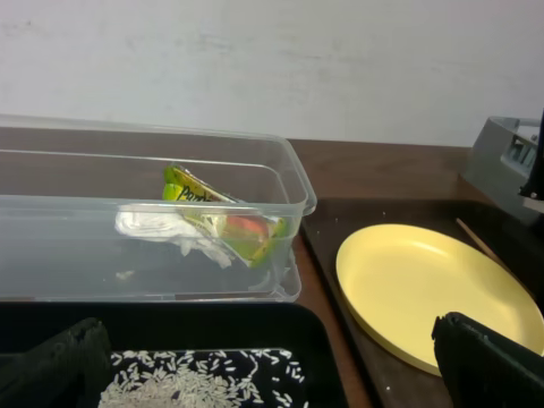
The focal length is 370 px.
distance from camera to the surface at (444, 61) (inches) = 25
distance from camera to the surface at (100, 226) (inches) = 10
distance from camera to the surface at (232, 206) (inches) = 10
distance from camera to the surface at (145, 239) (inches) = 10
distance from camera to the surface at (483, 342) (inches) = 3
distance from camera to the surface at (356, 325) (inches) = 12
